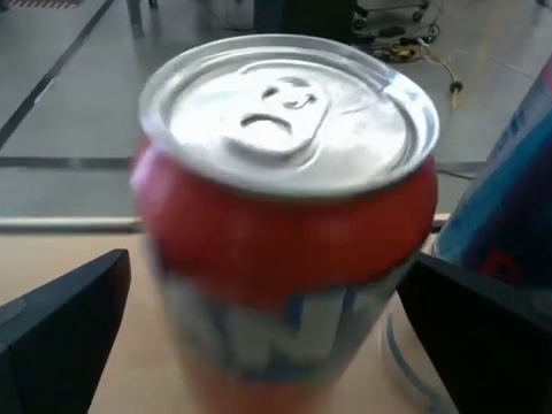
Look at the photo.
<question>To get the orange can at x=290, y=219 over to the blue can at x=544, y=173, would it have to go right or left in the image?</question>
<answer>right</answer>
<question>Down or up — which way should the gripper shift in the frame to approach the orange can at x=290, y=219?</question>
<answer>up</answer>
